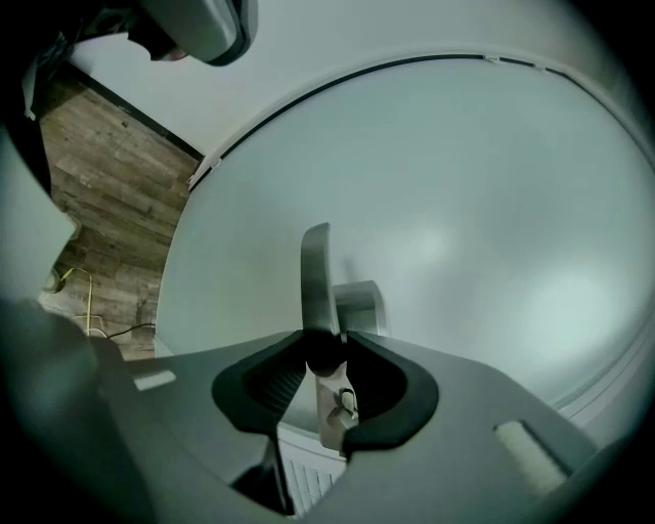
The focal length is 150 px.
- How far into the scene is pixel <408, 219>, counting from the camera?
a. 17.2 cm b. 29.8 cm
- a
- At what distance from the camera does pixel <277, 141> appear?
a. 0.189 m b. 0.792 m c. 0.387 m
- c
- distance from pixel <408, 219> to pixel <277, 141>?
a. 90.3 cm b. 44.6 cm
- b
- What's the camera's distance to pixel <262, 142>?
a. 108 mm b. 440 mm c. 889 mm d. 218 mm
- b
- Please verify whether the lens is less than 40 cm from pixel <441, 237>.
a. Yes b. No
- a
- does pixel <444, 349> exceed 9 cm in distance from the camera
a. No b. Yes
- b
